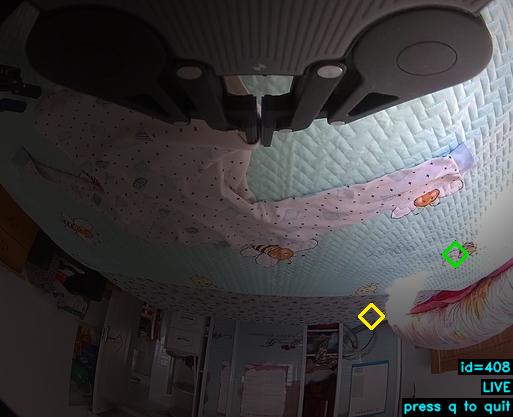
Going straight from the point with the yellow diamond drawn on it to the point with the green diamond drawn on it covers 94.7 centimetres.
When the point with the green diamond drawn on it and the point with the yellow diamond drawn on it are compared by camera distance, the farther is the point with the yellow diamond drawn on it.
